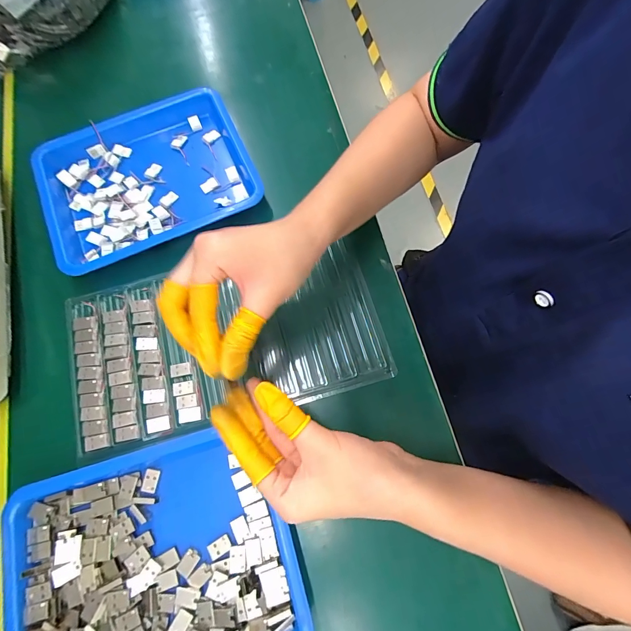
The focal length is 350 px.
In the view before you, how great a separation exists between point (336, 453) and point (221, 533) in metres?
0.146

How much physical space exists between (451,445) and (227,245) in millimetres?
247

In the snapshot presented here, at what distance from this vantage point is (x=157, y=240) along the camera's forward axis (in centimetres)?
34.6

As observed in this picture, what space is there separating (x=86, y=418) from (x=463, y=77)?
0.420m

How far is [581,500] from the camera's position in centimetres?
25.0

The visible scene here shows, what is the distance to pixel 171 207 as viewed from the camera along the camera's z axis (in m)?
0.379

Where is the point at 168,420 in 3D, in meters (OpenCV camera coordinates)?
(-0.131, 0.094, 0.310)

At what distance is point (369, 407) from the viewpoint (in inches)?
12.84

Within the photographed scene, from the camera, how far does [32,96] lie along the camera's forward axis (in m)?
0.468

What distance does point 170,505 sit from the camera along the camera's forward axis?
0.291 m

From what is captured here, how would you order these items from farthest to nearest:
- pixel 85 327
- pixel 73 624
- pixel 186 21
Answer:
pixel 186 21
pixel 85 327
pixel 73 624

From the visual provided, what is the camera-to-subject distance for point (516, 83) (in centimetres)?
22.8

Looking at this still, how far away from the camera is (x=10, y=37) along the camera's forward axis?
0.427 m

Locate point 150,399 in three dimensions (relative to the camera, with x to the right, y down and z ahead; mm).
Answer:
(-150, 76, 315)

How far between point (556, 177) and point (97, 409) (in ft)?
1.253

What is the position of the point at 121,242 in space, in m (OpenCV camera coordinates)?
(-0.204, -0.077, 0.364)

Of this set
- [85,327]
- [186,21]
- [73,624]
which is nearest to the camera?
[73,624]

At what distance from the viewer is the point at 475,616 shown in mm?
268

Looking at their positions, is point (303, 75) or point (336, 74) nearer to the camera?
point (303, 75)

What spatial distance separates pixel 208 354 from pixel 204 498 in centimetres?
14.8

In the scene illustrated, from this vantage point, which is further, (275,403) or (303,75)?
(303,75)

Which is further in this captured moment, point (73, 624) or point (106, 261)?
point (106, 261)

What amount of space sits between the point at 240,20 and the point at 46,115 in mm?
301
